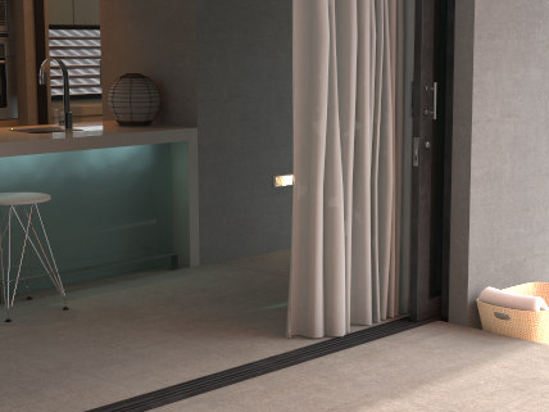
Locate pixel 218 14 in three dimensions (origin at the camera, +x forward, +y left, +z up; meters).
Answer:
(7.37, 0.35, 1.23)

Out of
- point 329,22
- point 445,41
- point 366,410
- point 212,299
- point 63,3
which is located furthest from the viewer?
point 63,3

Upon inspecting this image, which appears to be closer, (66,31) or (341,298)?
(341,298)

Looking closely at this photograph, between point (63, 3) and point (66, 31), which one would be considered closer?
point (63, 3)

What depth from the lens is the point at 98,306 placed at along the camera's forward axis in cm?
645

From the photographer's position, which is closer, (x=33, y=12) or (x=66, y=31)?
(x=33, y=12)

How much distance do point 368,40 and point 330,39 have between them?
23 centimetres

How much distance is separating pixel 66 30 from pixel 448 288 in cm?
509

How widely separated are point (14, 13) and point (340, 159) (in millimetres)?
3969

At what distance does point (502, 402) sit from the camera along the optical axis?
15.6 ft

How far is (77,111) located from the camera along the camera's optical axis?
915 centimetres

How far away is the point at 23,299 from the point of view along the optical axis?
6620mm

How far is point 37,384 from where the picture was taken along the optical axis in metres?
5.07

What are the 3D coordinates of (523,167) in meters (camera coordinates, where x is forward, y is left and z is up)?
(6.19, -1.38, 0.21)

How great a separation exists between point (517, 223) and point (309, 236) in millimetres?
1300

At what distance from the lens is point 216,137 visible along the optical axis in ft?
24.5

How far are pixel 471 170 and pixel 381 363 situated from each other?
1181 millimetres

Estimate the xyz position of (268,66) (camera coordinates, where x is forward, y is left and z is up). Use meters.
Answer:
(7.73, 0.03, 0.95)

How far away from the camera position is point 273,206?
25.9ft

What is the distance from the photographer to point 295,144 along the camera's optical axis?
561 cm

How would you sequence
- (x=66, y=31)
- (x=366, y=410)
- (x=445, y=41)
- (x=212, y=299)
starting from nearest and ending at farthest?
(x=366, y=410)
(x=445, y=41)
(x=212, y=299)
(x=66, y=31)

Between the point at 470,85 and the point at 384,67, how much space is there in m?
0.45

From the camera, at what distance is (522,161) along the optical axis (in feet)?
20.3
